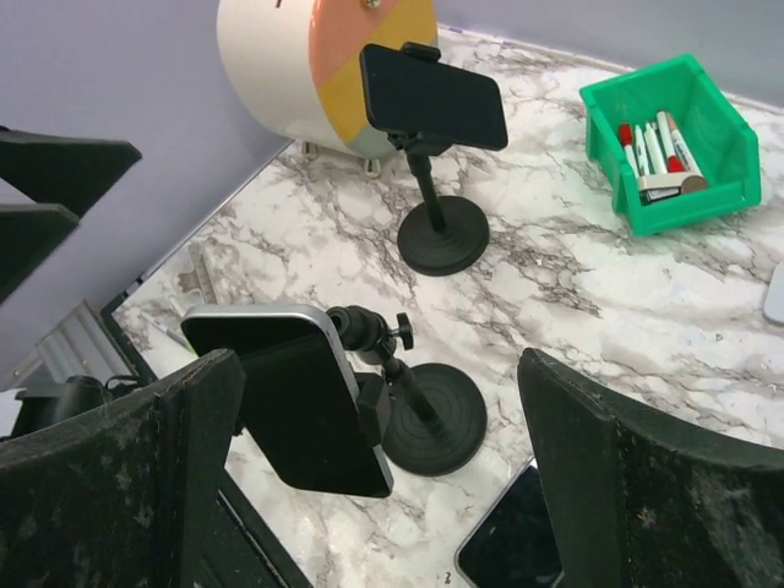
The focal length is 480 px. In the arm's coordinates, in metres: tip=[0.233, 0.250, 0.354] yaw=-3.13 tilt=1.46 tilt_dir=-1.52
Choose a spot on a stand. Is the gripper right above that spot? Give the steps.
Stand: at (436, 428)
Going straight down, the gripper lands at: (497, 520)
Offset right in the picture: about -0.048 m
Offset up in the picture: about 0.084 m
Picture right, in the arm's axes = (cos(yaw), sin(yaw)) = (cos(-3.13), sin(-3.13)) = (-1.000, -0.012)
Picture up, in the arm's axes = (-sin(yaw), cos(yaw)) = (0.012, -1.000)
Move = offset right * picture right + offset up * picture up = -0.048 * (-1.000, -0.012) + 0.084 * (0.012, -1.000) = (0.049, -0.083) m
New position = tip + move = (0.233, 0.250) + (0.049, -0.083) = (0.282, 0.167) m
Length of the move = sqrt(0.049^2 + (-0.083)^2) = 0.096 m
Lined up (within 0.02 m)? 0.096 >= 0.02, so no
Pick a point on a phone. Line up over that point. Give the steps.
Phone: at (298, 410)
Going straight down, the gripper lands at: (497, 520)
Offset right in the picture: about -0.064 m
Offset up in the picture: about 0.015 m
Picture right, in the arm's axes = (cos(yaw), sin(yaw)) = (cos(-3.13), sin(-3.13)) = (-1.000, -0.012)
Picture up, in the arm's axes = (-sin(yaw), cos(yaw)) = (0.012, -1.000)
Move = offset right * picture right + offset up * picture up = -0.064 * (-1.000, -0.012) + 0.015 * (0.012, -1.000) = (0.064, -0.014) m
New position = tip + move = (0.233, 0.250) + (0.064, -0.014) = (0.297, 0.236) m
Length of the move = sqrt(0.064^2 + (-0.014)^2) = 0.066 m
Lined up before moving (within 0.02 m)? 0.066 >= 0.02, so no
